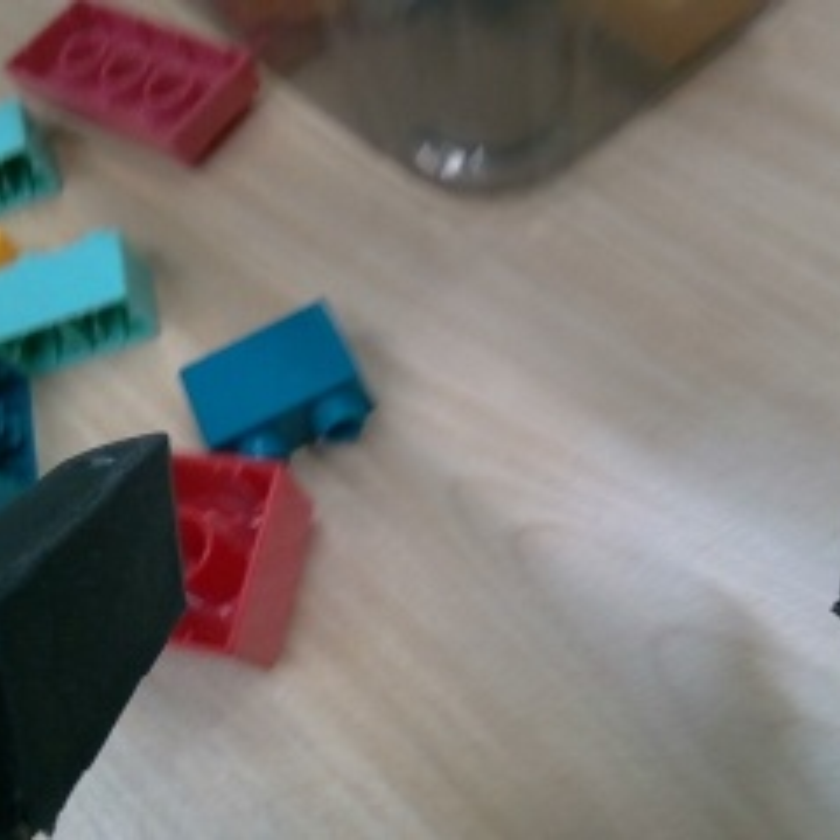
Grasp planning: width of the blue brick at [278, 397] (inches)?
1.2 in.
